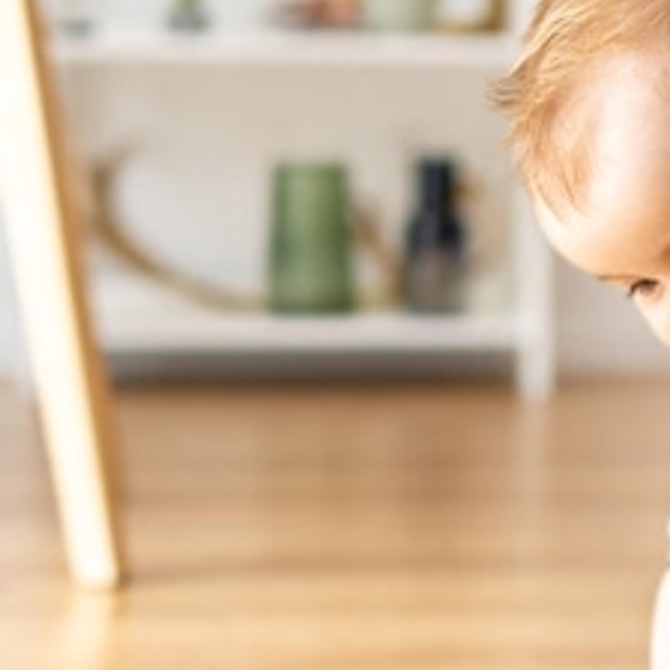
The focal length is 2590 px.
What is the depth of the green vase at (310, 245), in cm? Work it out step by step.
Edges: (311, 161), (310, 312)
True size ≈ 19.3 cm
Size in pixels = sqrt((311 - 310)^2 + (312 - 161)^2) = 151 px
Distance = focal length * true size / size in pixels = 2590 * 19.3 / 151 = 331.0 cm
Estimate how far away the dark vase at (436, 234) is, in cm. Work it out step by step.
Edges: (439, 155), (431, 313)
True size ≈ 20.5 cm
Size in pixels = sqrt((439 - 431)^2 + (313 - 155)^2) = 158 px
Distance = focal length * true size / size in pixels = 2590 * 20.5 / 158 = 336.0 cm
